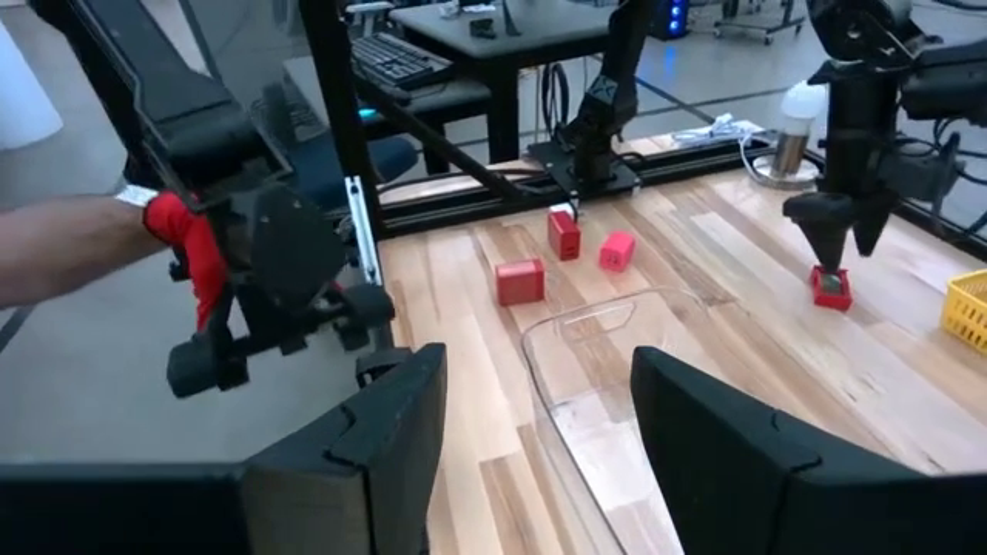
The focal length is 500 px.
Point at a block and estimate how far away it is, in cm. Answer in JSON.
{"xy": [518, 275], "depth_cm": 59.6}
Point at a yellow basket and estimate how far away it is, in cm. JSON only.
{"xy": [964, 310], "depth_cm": 50.6}
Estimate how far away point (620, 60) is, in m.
0.680
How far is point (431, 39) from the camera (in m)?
1.248
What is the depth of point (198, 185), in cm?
29.2
